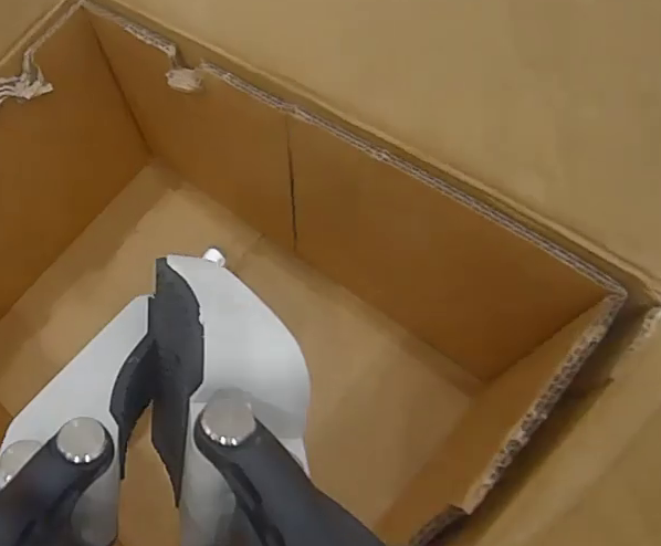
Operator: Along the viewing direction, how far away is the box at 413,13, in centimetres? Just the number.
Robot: 17.3
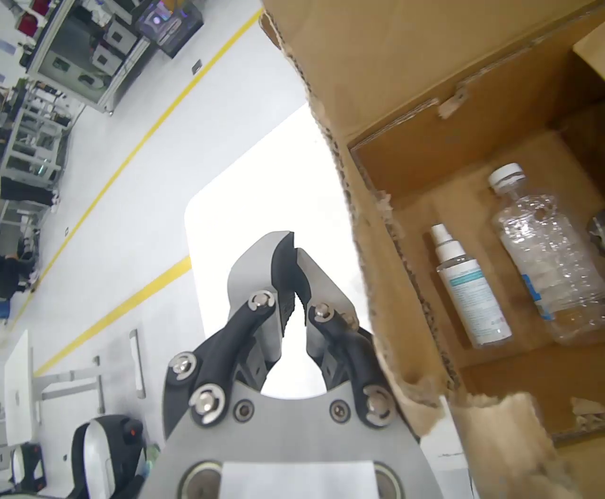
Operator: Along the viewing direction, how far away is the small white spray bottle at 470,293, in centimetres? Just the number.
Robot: 23.2
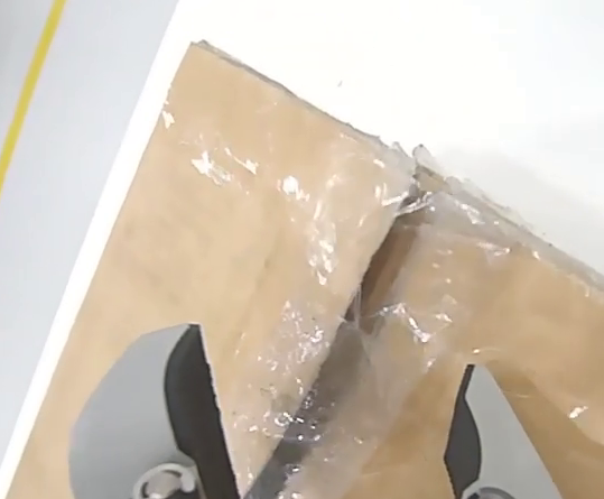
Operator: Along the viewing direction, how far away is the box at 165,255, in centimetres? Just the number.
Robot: 20.6
